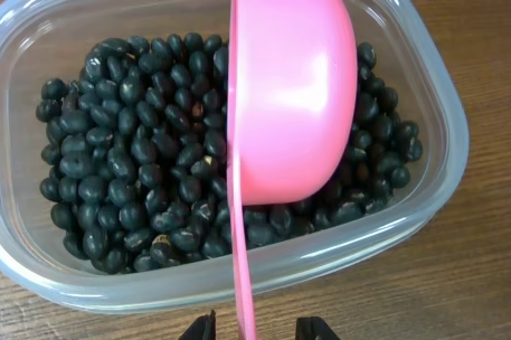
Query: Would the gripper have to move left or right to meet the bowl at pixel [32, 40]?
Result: Left, judging by the image.
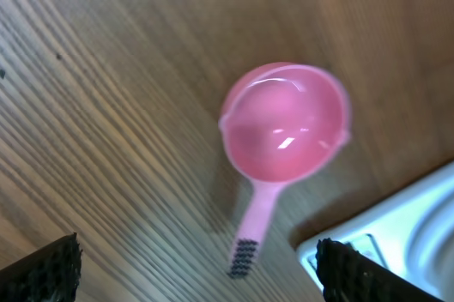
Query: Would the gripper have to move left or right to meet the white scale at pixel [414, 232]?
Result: Right, judging by the image.
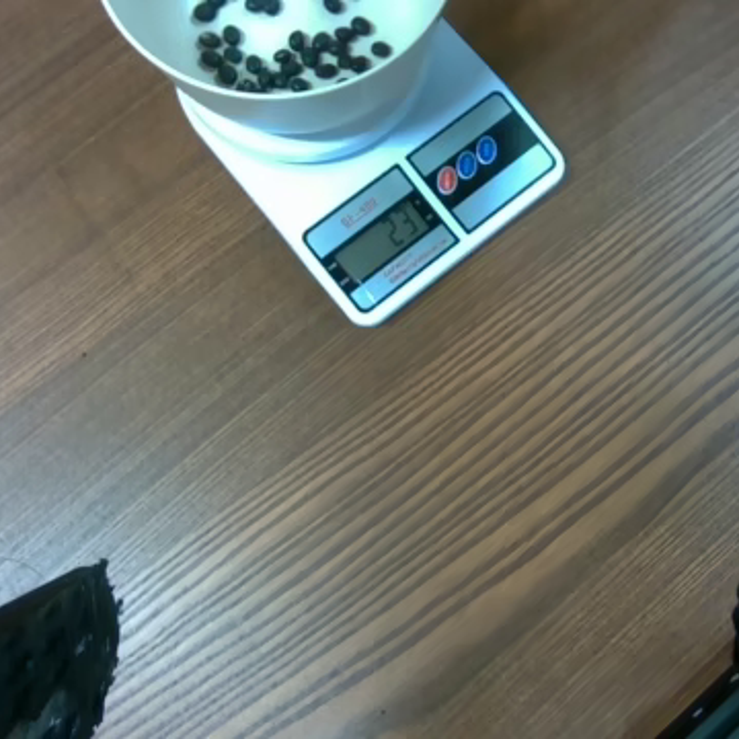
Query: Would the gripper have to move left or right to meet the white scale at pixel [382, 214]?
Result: Left, judging by the image.
